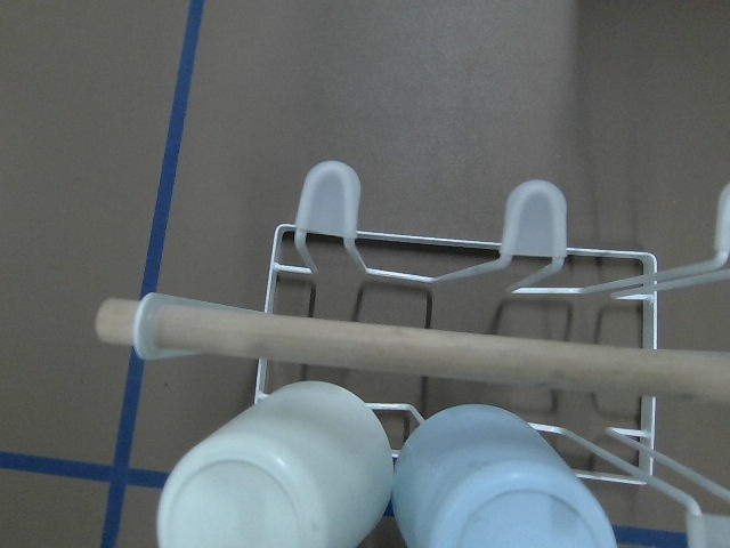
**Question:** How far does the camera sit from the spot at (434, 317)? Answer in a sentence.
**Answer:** The range from the camera to the spot at (434, 317) is 12.8 inches.

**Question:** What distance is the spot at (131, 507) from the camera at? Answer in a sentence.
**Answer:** The distance from the camera to the spot at (131, 507) is 12.6 inches.

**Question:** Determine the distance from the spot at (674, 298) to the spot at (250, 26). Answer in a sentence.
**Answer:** The straight-line distance between the spot at (674, 298) and the spot at (250, 26) is 12.7 inches.

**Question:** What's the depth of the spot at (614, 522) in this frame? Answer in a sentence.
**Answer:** Relative to the camera, the spot at (614, 522) sits at a depth of 12.0 inches.

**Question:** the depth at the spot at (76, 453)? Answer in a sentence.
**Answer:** Relative to the camera, the spot at (76, 453) sits at a depth of 12.8 inches.

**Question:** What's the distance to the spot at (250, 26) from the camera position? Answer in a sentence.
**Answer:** The camera sees the spot at (250, 26) at a depth of 14.0 inches.

